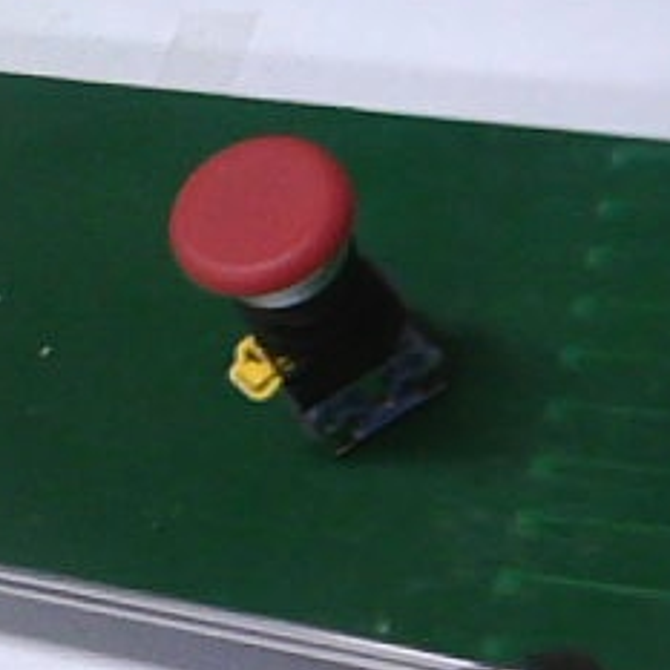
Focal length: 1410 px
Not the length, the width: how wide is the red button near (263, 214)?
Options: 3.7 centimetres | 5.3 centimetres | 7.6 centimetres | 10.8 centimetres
3.7 centimetres
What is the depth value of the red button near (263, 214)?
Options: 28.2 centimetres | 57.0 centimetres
28.2 centimetres
